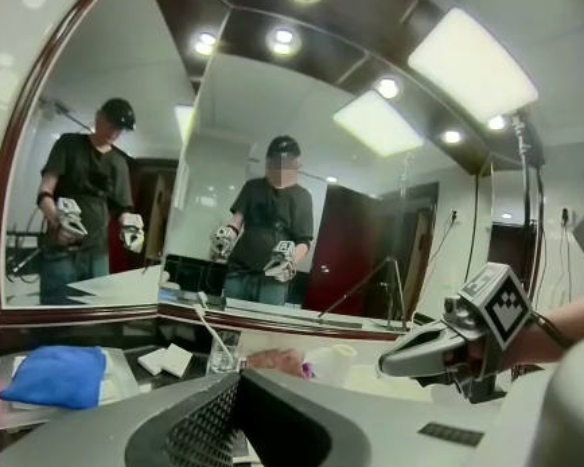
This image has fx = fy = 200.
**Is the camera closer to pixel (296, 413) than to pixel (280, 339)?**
Yes

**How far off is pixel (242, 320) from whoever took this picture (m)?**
0.496

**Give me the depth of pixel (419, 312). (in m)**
1.546

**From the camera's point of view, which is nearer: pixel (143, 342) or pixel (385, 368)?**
pixel (385, 368)

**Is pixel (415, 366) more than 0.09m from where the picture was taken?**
Yes

